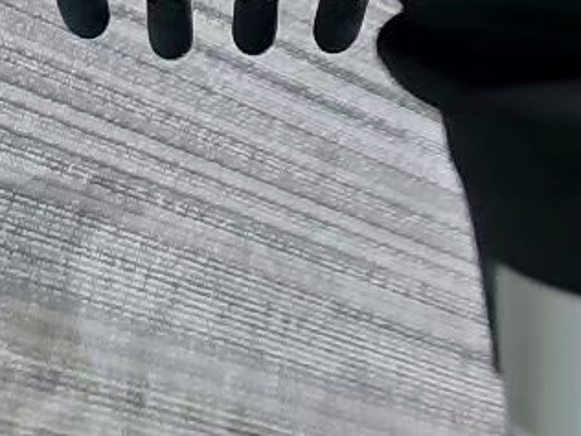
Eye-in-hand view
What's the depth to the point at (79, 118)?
37 cm
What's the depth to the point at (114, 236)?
36 cm
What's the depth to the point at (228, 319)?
38 cm
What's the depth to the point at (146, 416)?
34 cm
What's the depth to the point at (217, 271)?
39 cm
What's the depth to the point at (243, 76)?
46 cm
